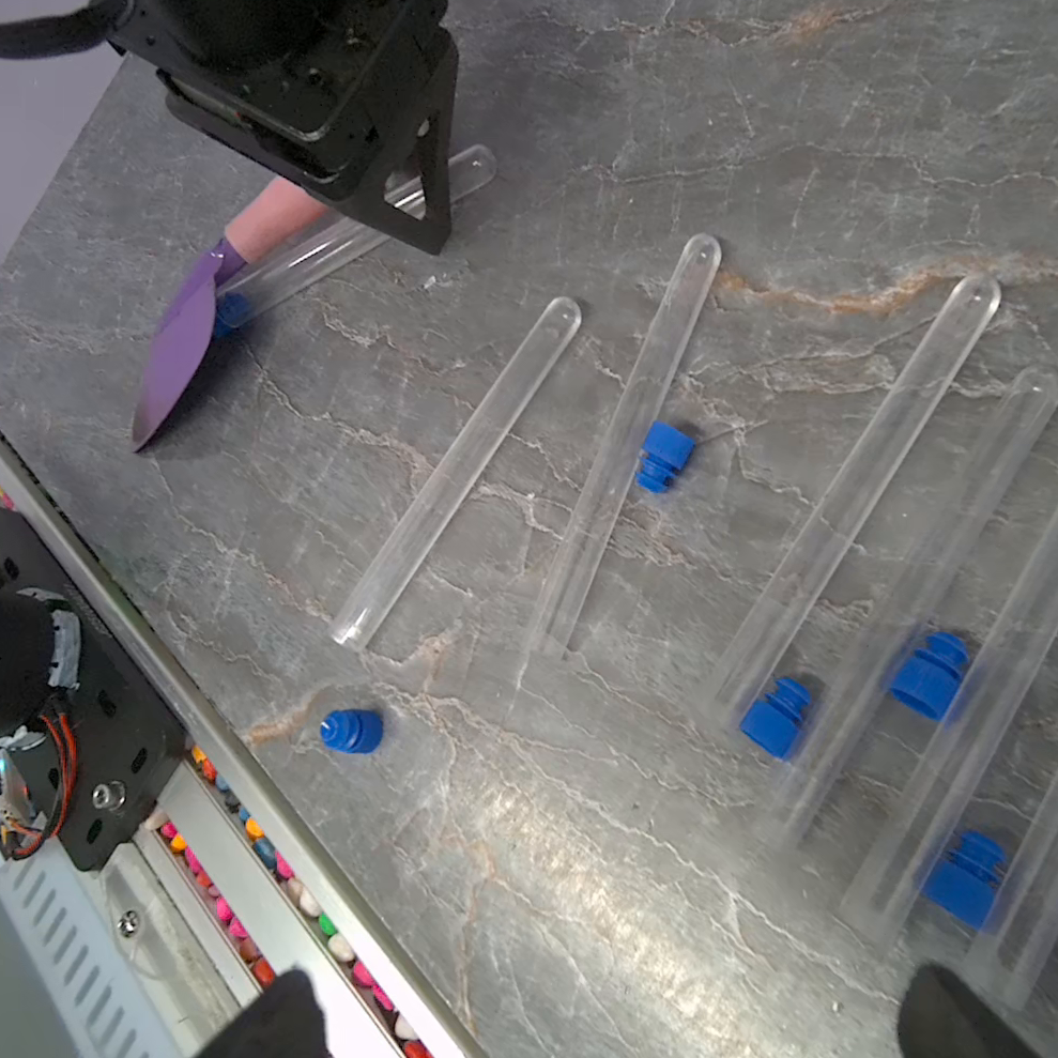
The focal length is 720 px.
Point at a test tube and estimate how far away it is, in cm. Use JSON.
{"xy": [506, 400], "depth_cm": 28.0}
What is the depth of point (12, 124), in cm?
45.0
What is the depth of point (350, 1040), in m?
0.255
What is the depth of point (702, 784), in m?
0.226
